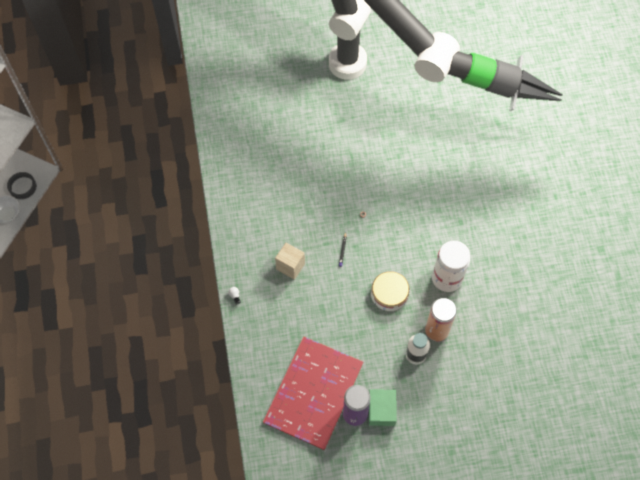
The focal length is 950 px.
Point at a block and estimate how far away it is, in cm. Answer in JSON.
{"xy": [290, 261], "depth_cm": 209.2}
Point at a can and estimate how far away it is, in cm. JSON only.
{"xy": [356, 405], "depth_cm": 188.7}
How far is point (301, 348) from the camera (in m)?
2.064
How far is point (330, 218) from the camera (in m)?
2.210
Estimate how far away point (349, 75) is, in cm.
235.1
